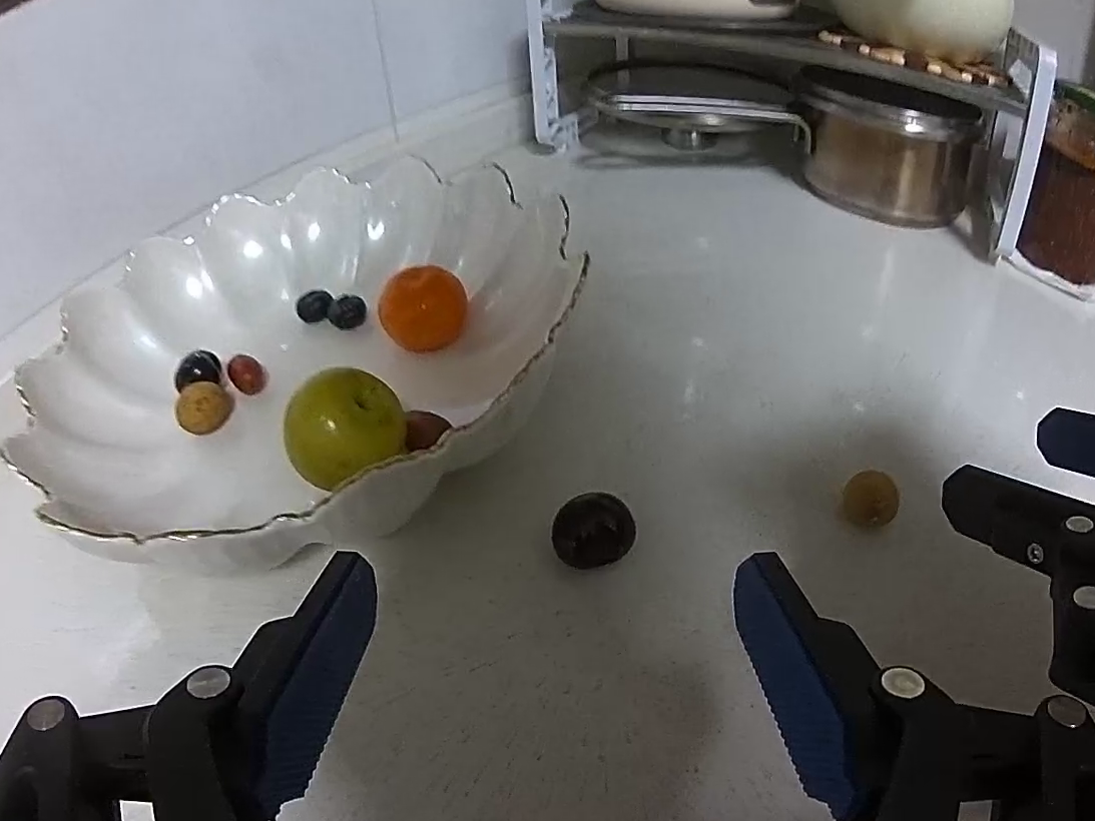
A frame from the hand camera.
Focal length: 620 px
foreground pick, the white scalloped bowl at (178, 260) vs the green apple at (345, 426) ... the green apple
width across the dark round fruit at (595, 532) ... 3.0 cm
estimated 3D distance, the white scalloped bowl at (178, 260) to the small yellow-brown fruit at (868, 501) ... 38.4 cm
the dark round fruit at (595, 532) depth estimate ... 20.6 cm
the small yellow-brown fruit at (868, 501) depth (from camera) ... 21.1 cm
